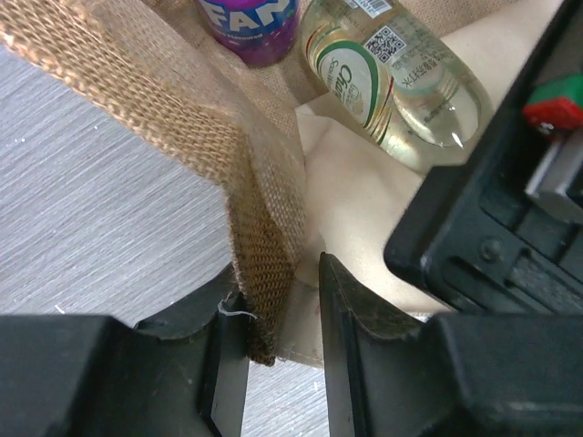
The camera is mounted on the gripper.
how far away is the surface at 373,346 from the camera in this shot 6.2 cm.
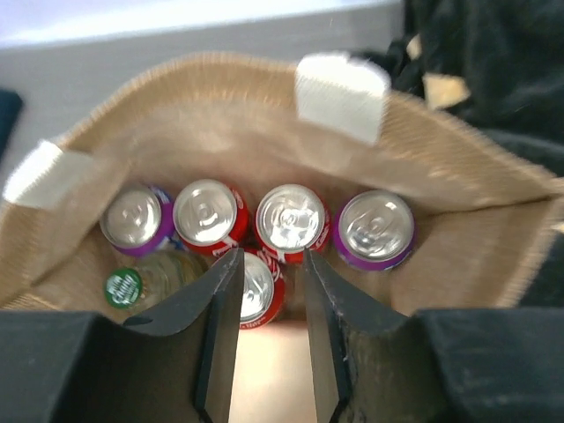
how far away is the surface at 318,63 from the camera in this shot 13.6 cm.
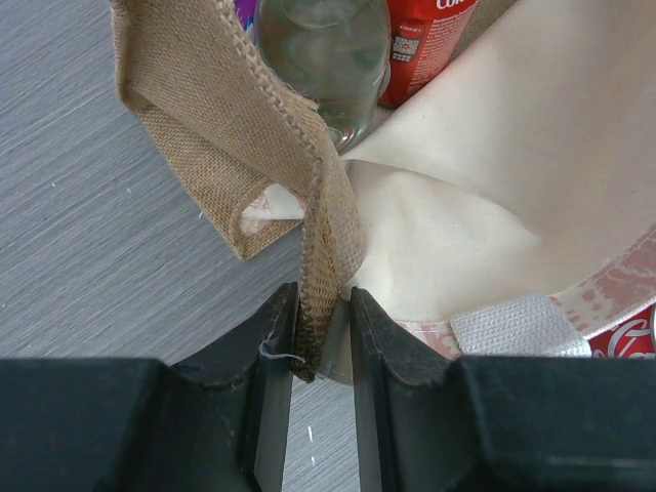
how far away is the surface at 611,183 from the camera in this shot 17.5 cm.
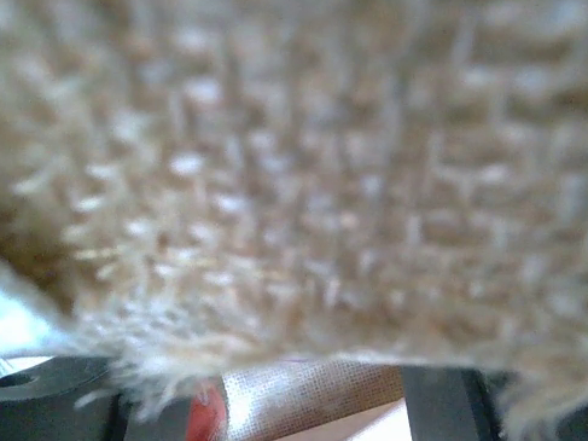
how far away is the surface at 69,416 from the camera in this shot 3.2 cm.
